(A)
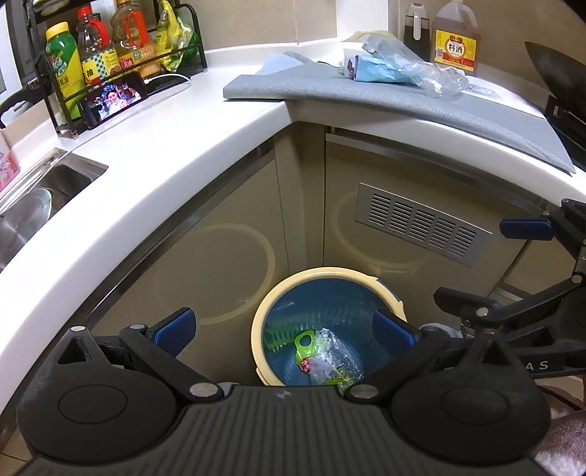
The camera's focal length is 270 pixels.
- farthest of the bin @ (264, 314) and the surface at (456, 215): bin @ (264, 314)
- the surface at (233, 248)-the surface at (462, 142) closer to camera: surface at (462, 142)
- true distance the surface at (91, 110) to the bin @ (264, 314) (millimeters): 575
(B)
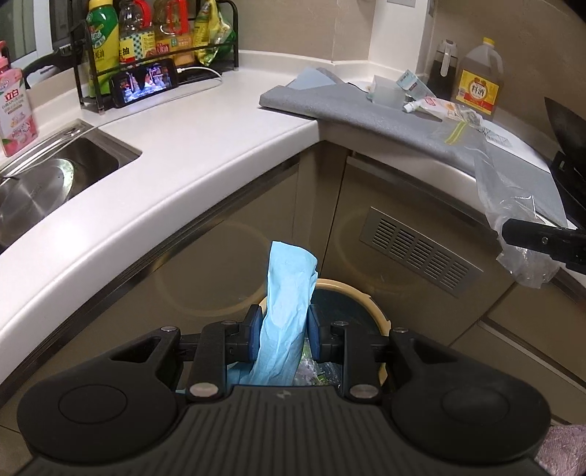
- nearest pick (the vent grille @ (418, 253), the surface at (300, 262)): surface at (300, 262)
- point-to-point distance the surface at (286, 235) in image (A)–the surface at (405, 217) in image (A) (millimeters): 225
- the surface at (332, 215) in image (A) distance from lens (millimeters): 512
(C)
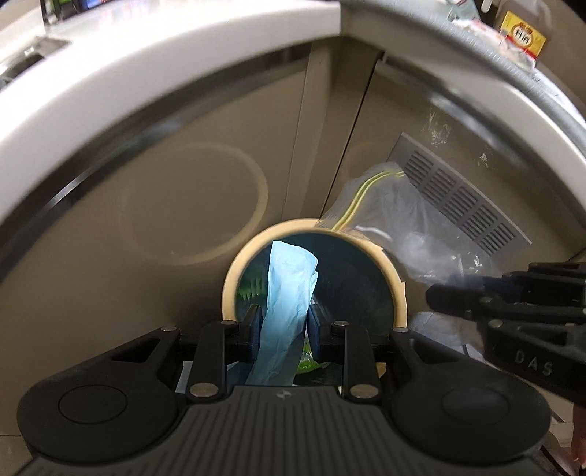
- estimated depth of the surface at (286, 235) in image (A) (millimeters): 523
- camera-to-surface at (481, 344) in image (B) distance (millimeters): 442
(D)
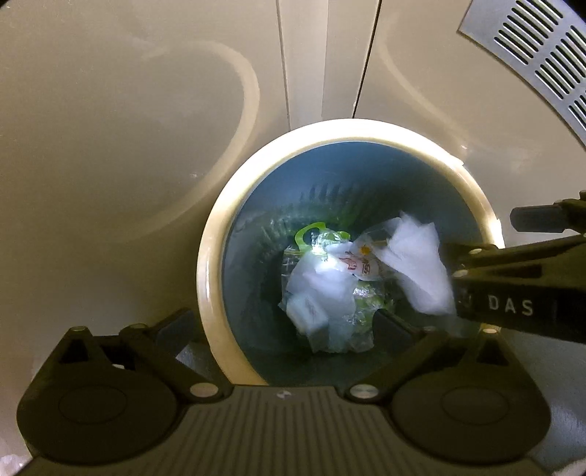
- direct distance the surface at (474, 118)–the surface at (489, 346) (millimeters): 220
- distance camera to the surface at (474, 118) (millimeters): 191
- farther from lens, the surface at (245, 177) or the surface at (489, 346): surface at (245, 177)
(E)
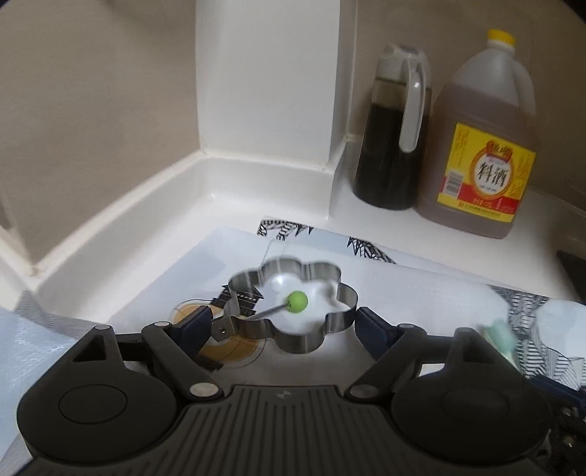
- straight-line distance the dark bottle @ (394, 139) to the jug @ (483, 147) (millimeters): 105
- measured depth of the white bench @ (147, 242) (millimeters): 219
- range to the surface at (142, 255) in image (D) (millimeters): 187
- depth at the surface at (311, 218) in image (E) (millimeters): 291
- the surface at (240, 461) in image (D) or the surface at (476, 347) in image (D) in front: surface at (240, 461) in image (D)
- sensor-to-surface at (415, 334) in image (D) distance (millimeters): 97
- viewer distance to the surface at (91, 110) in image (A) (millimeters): 431
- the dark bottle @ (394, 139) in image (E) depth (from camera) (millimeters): 269
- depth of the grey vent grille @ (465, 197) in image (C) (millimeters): 294
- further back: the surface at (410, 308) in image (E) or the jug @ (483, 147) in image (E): jug @ (483, 147) in image (E)
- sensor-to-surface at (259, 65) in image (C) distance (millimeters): 192
